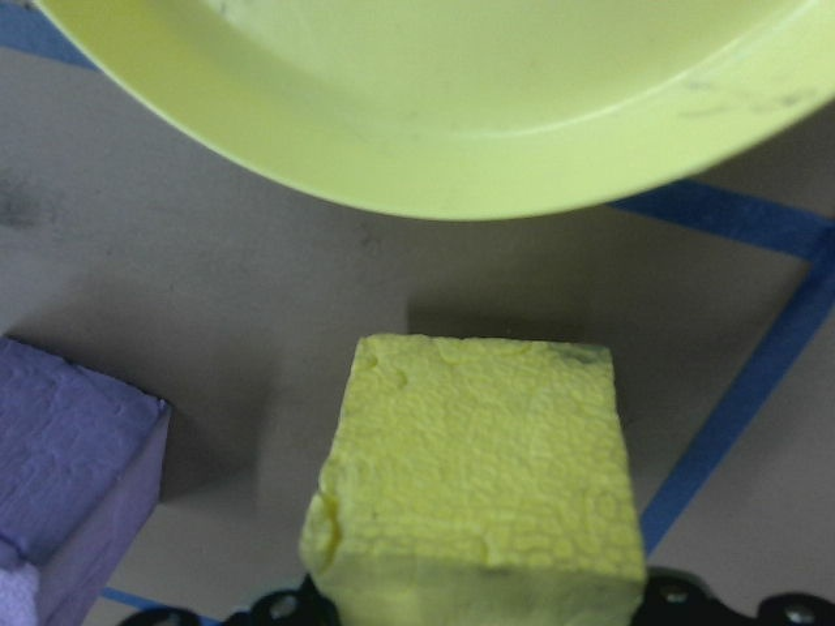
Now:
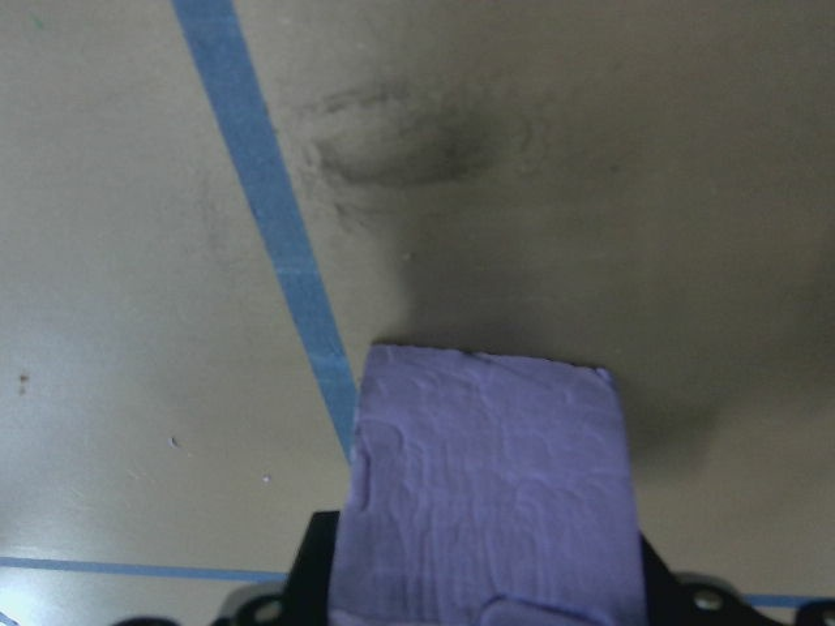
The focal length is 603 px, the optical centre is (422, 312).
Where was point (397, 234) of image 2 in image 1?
out of view
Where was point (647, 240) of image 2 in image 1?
[140, 309]
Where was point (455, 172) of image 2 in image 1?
[12, 222]
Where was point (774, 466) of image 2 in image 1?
[267, 516]
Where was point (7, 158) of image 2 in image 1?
out of view
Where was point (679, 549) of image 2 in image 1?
[221, 580]
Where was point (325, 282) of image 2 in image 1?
out of view
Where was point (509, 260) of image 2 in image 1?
[54, 294]
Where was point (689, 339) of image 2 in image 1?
[183, 392]
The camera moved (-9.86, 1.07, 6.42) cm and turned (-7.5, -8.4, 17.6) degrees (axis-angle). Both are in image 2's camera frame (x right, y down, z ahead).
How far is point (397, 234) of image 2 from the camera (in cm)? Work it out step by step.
Same point in image 1: out of view, so can't triangulate
Depth ≈ 12.3 cm
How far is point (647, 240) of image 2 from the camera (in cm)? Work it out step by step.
Same point in image 1: (140, 309)
Lens distortion: small
Corrected for the turn = (140, 309) rotated by (7.5, 8.4, -17.6) degrees = (240, 301)
Disparity in x = 240 - 647 = -407 px
Pixels from centre = 240 - 422 = -182 px
Depth = (focal length × move right - pixels from centre × move ahead) / disparity = (603 × (-9.86) - (-182) × 6.42) / (-407) = (-5945.58 - (-1168.44)) / (-407) = -4777.14 / (-407) = 11.7 cm
